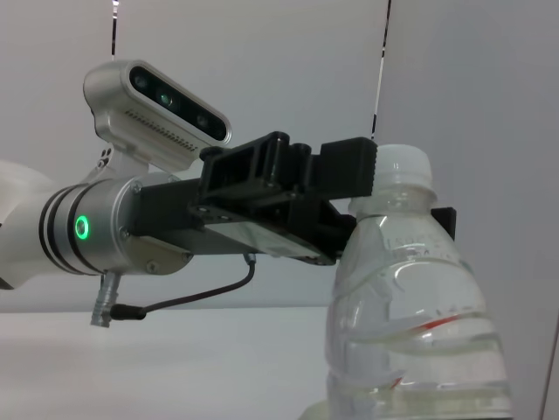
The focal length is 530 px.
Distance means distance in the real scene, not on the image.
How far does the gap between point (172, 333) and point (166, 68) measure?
14.12 inches

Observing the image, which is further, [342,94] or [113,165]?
[342,94]

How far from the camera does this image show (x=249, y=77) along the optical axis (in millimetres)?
771

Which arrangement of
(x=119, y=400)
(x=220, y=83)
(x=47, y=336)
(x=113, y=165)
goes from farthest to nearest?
(x=220, y=83) > (x=47, y=336) > (x=119, y=400) > (x=113, y=165)

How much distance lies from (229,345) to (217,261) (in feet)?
0.539

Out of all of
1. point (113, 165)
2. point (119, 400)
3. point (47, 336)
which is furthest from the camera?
point (47, 336)

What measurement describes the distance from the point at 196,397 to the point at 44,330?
24.6 centimetres

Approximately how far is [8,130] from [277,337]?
44.1cm

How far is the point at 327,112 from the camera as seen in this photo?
818 mm

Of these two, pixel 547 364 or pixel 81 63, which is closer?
pixel 547 364

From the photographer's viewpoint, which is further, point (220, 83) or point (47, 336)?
point (220, 83)

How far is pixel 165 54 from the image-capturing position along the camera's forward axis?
2.392 feet

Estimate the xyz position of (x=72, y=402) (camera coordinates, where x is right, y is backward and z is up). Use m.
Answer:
(-0.201, -0.502, -0.180)

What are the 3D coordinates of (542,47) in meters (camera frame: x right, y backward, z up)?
(0.262, -0.545, 0.167)

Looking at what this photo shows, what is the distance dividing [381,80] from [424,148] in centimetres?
16.7

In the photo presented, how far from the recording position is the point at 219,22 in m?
0.744

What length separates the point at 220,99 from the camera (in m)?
0.763

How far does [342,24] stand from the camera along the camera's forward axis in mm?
802

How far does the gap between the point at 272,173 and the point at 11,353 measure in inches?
21.61

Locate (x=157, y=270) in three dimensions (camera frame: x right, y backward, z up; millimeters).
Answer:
(-61, -252, -28)

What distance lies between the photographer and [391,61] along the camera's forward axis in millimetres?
815

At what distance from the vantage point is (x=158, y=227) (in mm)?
228

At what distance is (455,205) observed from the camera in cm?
66.1
